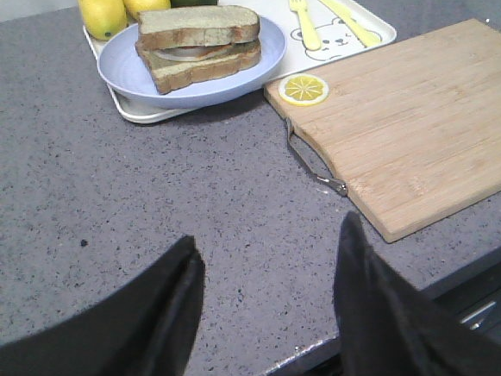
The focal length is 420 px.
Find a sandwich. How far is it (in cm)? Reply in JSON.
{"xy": [194, 44], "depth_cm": 46.7}
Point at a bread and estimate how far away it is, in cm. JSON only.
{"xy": [194, 25], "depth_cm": 47.0}
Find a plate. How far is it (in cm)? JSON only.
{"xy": [122, 68], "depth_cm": 52.1}
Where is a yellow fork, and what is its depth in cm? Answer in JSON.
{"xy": [297, 3], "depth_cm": 65.3}
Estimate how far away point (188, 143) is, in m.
0.447
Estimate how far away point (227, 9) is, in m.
0.527
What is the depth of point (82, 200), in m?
0.394
